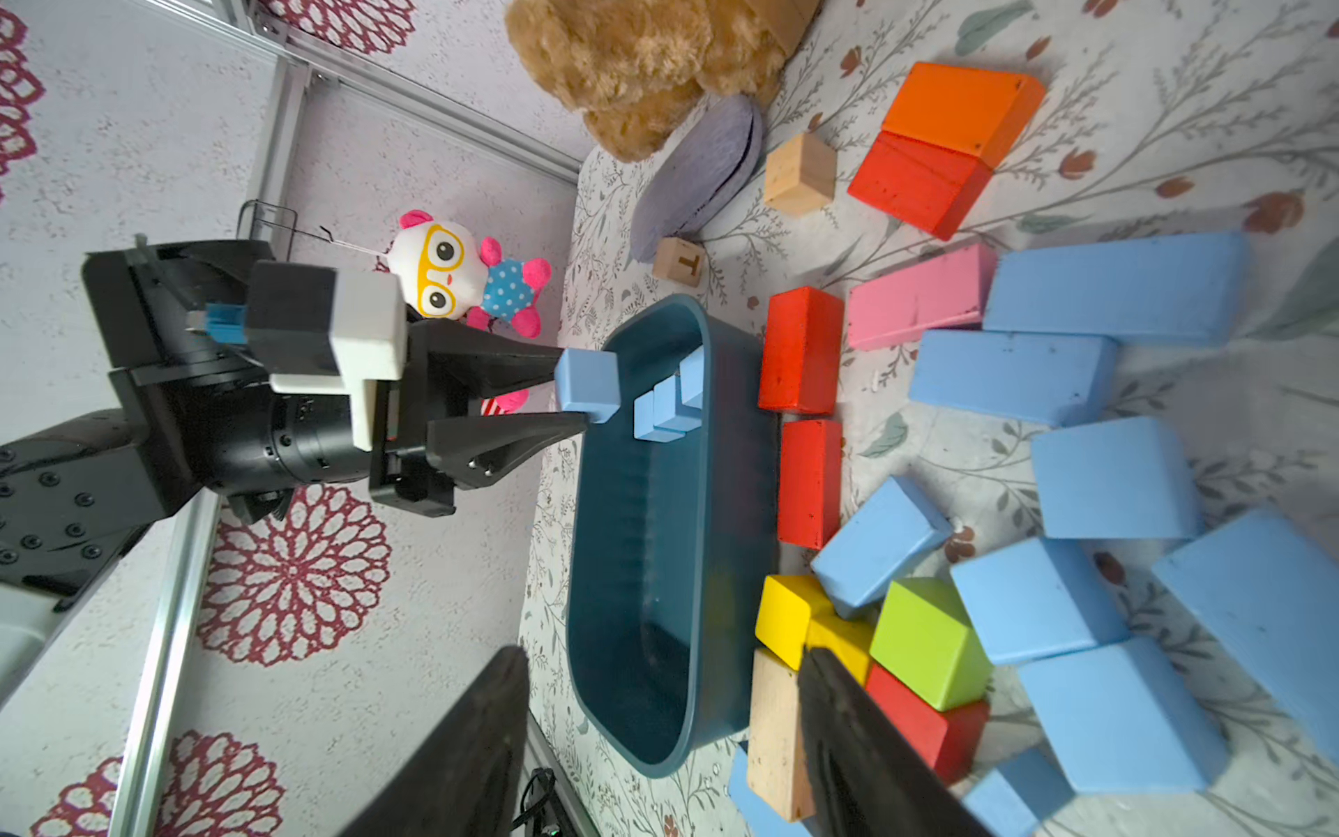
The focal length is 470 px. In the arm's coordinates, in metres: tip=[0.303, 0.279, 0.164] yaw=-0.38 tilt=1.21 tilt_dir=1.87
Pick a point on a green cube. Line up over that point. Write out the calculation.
Green cube: at (927, 646)
Going straight down, the gripper lands at: (984, 649)
Offset right in the picture ≈ -0.019 m
Offset up in the picture ≈ 0.000 m
Picture right, in the arm's axes = (cos(yaw), sin(yaw)) = (cos(-0.38), sin(-0.38)) = (0.929, -0.371)
Picture up, in the arm's axes = (-sin(yaw), cos(yaw)) = (0.371, 0.929)
Move = offset right * picture right + offset up * picture up = -0.019 * (0.929, -0.371) + 0.000 * (0.371, 0.929) = (-0.018, 0.007) m
Goal = tip + move = (0.303, 0.279) + (-0.018, 0.007) = (0.285, 0.286) m
Distance to move = sqrt((-0.018)^2 + 0.007^2) = 0.019 m
Already lined up (within 0.02 m)? 0.019 < 0.02, so yes
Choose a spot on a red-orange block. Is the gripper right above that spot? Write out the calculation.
Red-orange block: at (802, 350)
Going straight down, the gripper lands at: (984, 649)
Offset right in the picture ≈ -0.059 m
Offset up in the picture ≈ 0.125 m
Picture right, in the arm's axes = (cos(yaw), sin(yaw)) = (cos(-0.38), sin(-0.38)) = (0.929, -0.371)
Picture up, in the arm's axes = (-sin(yaw), cos(yaw)) = (0.371, 0.929)
Move = offset right * picture right + offset up * picture up = -0.059 * (0.929, -0.371) + 0.125 * (0.371, 0.929) = (-0.008, 0.138) m
Goal = tip + move = (0.303, 0.279) + (-0.008, 0.138) = (0.295, 0.417) m
Distance to move = sqrt((-0.008)^2 + 0.138^2) = 0.138 m
Lined up (within 0.02 m)? 0.138 >= 0.02, so no
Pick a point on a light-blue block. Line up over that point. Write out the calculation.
Light-blue block: at (1132, 734)
Going straight down, the gripper lands at: (984, 649)
Offset right in the picture ≈ 0.032 m
Offset up in the picture ≈ -0.016 m
Picture right, in the arm's axes = (cos(yaw), sin(yaw)) = (cos(-0.38), sin(-0.38)) = (0.929, -0.371)
Picture up, in the arm's axes = (-sin(yaw), cos(yaw)) = (0.371, 0.929)
Move = offset right * picture right + offset up * picture up = 0.032 * (0.929, -0.371) + (-0.016) * (0.371, 0.929) = (0.024, -0.027) m
Goal = tip + move = (0.303, 0.279) + (0.024, -0.027) = (0.327, 0.252) m
Distance to move = sqrt(0.024^2 + (-0.027)^2) = 0.036 m
Already lined up (within 0.02 m)? 0.036 >= 0.02, so no
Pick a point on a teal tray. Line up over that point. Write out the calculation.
Teal tray: at (676, 503)
Going straight down, the gripper lands at: (984, 649)
Offset right in the picture ≈ -0.214 m
Offset up in the picture ≈ 0.076 m
Picture right, in the arm's axes = (cos(yaw), sin(yaw)) = (cos(-0.38), sin(-0.38)) = (0.929, -0.371)
Picture up, in the arm's axes = (-sin(yaw), cos(yaw)) = (0.371, 0.929)
Move = offset right * picture right + offset up * picture up = -0.214 * (0.929, -0.371) + 0.076 * (0.371, 0.929) = (-0.171, 0.150) m
Goal = tip + move = (0.303, 0.279) + (-0.171, 0.150) = (0.132, 0.429) m
Distance to move = sqrt((-0.171)^2 + 0.150^2) = 0.227 m
Already lined up (within 0.02 m)? 0.227 >= 0.02, so no
